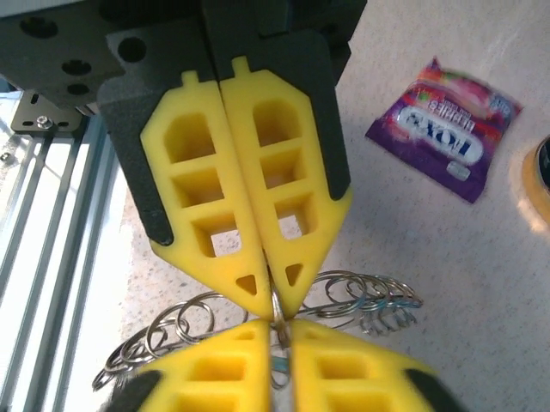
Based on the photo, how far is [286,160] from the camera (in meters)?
0.084

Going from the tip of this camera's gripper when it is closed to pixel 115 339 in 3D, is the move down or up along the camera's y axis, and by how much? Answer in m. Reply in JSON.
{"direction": "down", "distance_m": 0.070}

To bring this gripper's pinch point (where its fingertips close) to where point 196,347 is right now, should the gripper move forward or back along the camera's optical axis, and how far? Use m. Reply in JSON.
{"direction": "back", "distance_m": 0.020}

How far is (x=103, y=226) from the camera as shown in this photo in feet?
1.030

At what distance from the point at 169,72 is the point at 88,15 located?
2.1cm

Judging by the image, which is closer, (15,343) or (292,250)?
(292,250)

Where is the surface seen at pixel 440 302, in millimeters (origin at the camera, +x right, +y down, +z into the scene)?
(149, 85, 304)

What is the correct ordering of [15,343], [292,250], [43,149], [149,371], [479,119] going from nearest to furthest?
[149,371], [292,250], [15,343], [43,149], [479,119]

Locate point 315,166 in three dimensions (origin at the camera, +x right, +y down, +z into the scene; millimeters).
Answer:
(10, -10, 82)

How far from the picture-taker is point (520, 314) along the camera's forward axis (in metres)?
0.305

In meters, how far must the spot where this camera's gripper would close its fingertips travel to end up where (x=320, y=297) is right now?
0.212

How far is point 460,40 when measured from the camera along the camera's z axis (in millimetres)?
485

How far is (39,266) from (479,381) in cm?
38.6

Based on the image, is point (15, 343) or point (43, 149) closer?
point (15, 343)

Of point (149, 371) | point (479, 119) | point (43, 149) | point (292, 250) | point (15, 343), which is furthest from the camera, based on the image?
point (479, 119)

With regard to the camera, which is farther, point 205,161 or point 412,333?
point 412,333

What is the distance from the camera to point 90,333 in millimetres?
269

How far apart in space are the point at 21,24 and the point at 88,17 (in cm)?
1.3

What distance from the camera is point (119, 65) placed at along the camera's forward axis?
0.288 feet

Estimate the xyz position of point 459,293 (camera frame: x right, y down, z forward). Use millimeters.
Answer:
(170, 79, 310)

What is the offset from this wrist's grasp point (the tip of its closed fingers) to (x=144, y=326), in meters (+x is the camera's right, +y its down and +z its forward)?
(-0.109, 0.061, 0.181)

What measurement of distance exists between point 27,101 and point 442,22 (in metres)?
0.562

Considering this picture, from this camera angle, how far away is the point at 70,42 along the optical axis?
7.7 centimetres

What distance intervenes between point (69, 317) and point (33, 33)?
10.43 inches

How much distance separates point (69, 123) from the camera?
34.7cm

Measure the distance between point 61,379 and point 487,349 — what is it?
34.8cm

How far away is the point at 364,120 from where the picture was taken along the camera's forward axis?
398 millimetres
